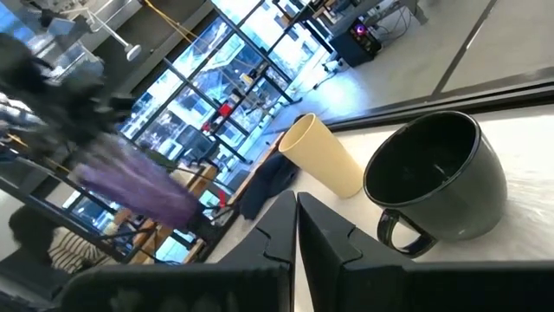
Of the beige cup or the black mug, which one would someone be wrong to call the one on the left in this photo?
The black mug
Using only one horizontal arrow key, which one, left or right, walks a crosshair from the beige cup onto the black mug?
Right
